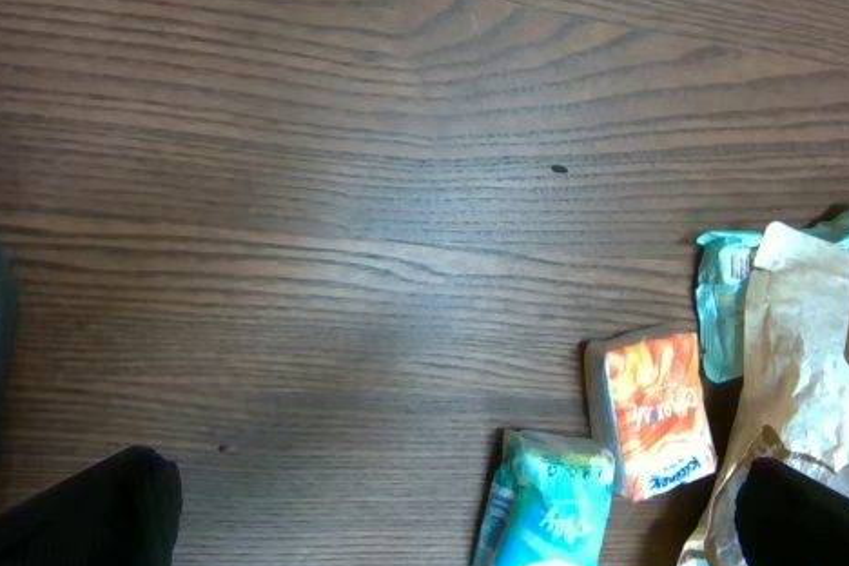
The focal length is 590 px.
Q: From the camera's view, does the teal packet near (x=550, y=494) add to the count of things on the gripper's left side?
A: No
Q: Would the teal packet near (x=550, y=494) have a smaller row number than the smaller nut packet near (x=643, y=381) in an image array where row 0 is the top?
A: No
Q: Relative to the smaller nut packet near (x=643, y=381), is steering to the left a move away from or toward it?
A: Away from
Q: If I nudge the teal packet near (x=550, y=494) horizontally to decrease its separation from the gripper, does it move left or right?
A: Left
